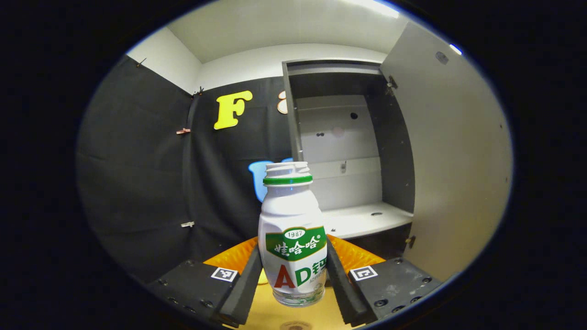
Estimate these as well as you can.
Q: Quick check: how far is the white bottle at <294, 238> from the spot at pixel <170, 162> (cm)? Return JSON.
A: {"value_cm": 103.7}
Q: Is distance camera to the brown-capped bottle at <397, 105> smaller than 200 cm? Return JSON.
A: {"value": null}
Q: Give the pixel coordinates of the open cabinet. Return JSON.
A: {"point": [339, 151]}
